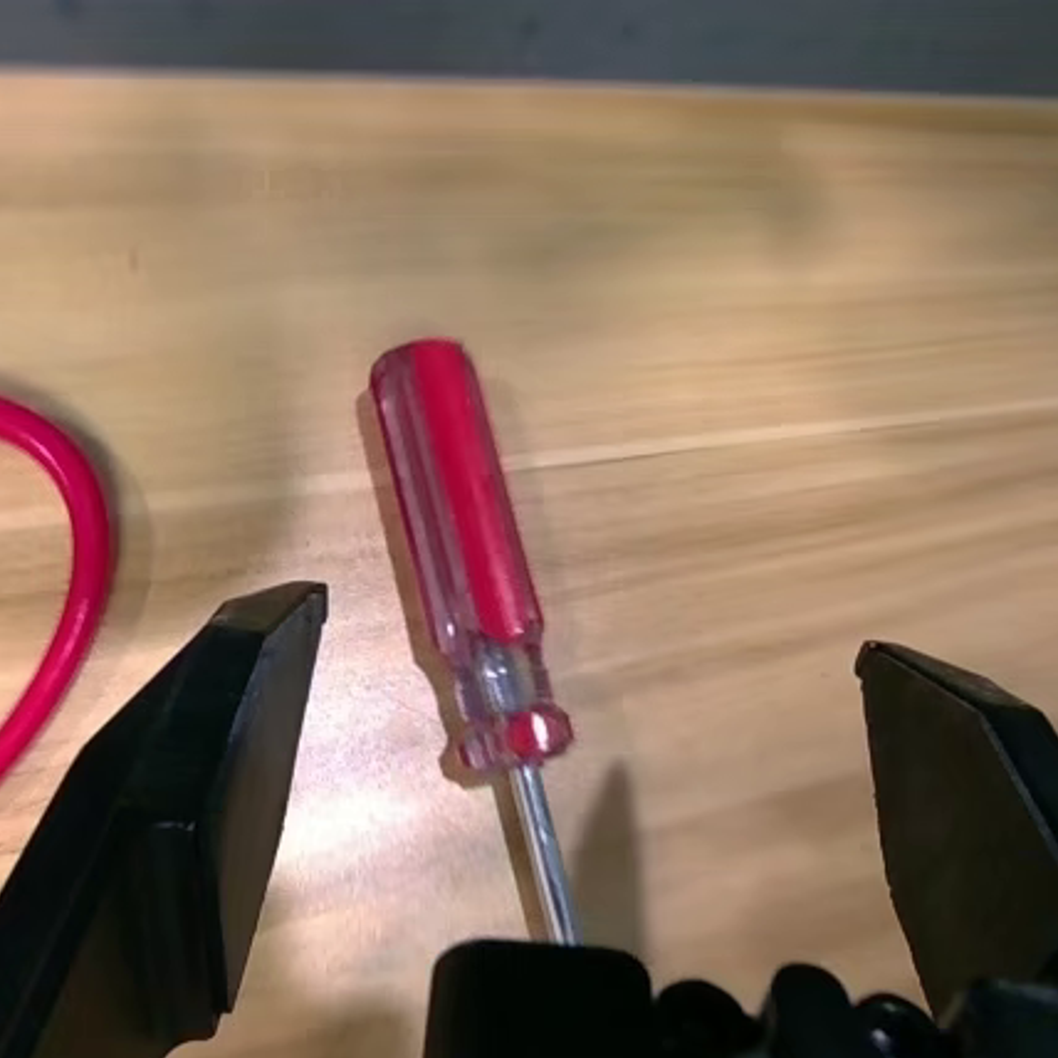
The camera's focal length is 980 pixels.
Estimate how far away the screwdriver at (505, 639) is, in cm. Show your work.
Actual size ≈ 1.9 cm
Endpoints: (444, 655), (542, 630)
Size in pixels = √((542 − 444)² + (655 − 630)²) = 101 px
Depth = focal length × actual size / size in pixels = 980 × 1.9 / 101 = 18.4 cm
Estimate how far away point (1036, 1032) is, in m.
0.062
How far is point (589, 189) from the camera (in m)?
0.241
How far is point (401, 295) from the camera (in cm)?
21.9
